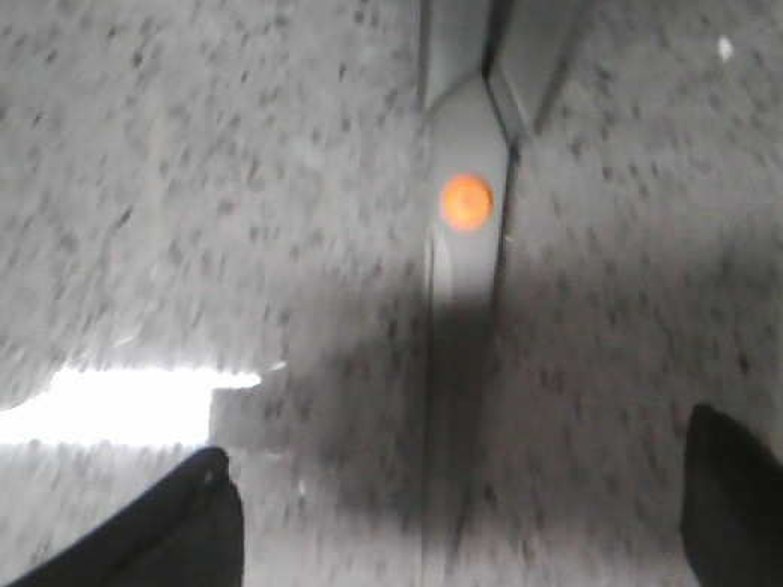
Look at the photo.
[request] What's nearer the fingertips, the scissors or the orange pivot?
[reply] the orange pivot
